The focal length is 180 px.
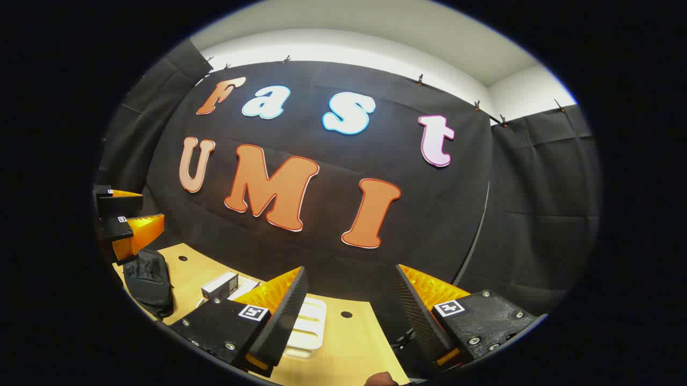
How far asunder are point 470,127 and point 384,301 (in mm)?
1092

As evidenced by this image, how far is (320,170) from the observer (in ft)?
2.081

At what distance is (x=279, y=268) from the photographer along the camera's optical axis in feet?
2.211

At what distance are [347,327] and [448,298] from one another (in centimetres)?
61.8

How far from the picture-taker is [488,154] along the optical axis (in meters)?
0.642

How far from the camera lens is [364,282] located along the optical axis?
0.683m

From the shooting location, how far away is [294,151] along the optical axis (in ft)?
2.063

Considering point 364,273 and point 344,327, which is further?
point 364,273

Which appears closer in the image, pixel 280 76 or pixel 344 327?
pixel 344 327

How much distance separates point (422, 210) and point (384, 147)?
0.329 meters

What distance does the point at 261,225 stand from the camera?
25.50 inches

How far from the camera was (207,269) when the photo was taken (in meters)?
0.574

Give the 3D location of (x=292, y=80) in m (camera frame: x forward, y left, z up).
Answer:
(0.634, 0.259, 0.657)

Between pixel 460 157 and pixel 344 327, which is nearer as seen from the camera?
pixel 344 327

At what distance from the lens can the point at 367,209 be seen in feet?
2.132

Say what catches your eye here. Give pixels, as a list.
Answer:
- books [220, 284]
- table [356, 343]
- schoolbag [147, 281]
- rack [311, 327]

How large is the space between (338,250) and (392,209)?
28.2 centimetres

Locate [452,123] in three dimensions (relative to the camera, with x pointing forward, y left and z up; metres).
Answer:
(0.642, -0.522, 0.409)
